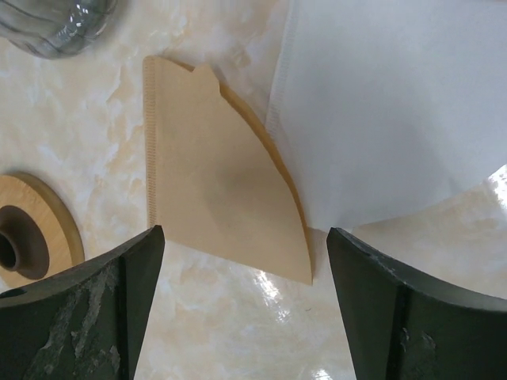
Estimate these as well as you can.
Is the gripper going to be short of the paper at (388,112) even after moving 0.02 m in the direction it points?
Yes.

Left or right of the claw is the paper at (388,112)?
Right.

